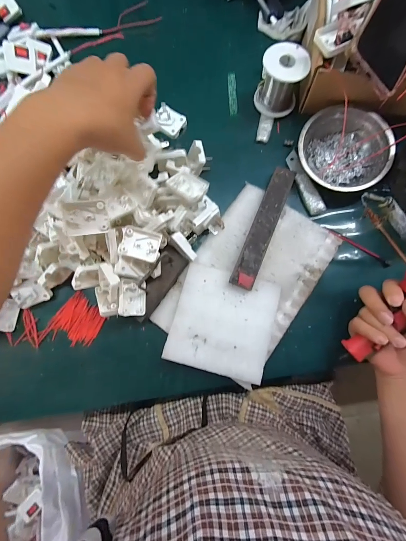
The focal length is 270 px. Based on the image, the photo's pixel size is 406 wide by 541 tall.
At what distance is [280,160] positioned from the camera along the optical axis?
1.390 feet

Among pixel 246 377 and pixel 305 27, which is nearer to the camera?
pixel 246 377

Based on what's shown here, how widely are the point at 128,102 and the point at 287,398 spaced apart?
0.464 meters

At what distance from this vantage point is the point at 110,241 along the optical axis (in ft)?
1.139

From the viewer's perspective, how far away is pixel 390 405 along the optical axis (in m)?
0.338

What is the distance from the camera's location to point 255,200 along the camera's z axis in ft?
1.333

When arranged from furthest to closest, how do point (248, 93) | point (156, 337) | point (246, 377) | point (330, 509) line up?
point (248, 93)
point (156, 337)
point (246, 377)
point (330, 509)

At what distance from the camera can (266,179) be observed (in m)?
0.421

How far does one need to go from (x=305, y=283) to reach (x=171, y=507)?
30.0 cm

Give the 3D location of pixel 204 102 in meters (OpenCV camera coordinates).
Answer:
(0.003, -0.278, 0.449)

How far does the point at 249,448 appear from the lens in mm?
284

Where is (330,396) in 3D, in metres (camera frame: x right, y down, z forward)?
(0.217, 0.215, 0.463)

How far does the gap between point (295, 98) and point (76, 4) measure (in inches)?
16.68

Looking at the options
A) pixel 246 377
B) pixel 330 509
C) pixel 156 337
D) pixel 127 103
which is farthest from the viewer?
pixel 156 337

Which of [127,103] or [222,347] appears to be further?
[222,347]

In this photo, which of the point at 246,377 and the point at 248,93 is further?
the point at 248,93

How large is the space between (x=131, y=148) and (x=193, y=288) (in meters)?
0.190

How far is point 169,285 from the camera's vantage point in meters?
0.393

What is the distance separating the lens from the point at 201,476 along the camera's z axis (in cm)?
20.6

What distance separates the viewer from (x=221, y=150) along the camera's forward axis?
1.436ft

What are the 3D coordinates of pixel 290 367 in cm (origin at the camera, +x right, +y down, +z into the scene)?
(12.1, 13.5, 37.7)

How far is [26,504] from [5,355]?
39.3cm

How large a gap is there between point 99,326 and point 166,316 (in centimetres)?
10.3
